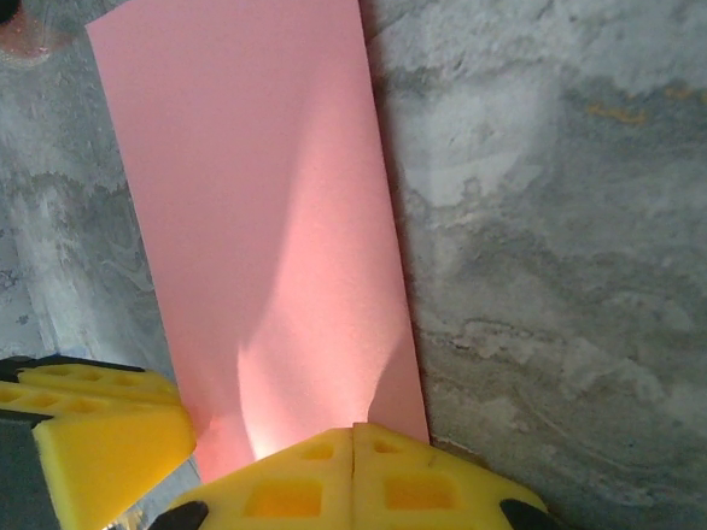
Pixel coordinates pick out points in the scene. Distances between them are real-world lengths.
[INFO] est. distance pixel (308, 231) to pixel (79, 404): 0.098 m
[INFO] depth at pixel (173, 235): 0.123 m
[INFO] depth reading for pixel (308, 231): 0.086 m
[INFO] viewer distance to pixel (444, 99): 0.063 m
